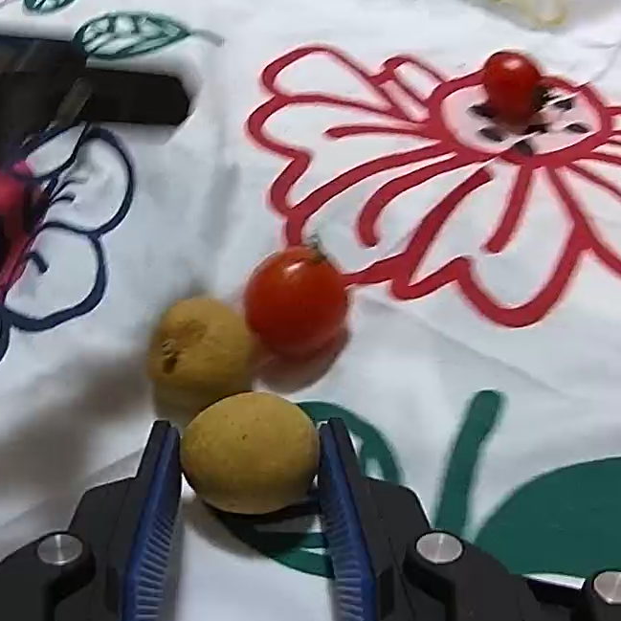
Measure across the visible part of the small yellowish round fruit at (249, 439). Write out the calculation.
True size ≈ 2.6 cm
Edge pixels: (249, 392), (249, 514)
Size in the image = 514 - 392 = 122 px
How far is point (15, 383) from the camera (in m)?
0.154
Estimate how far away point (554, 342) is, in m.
0.136
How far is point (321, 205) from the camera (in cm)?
19.0
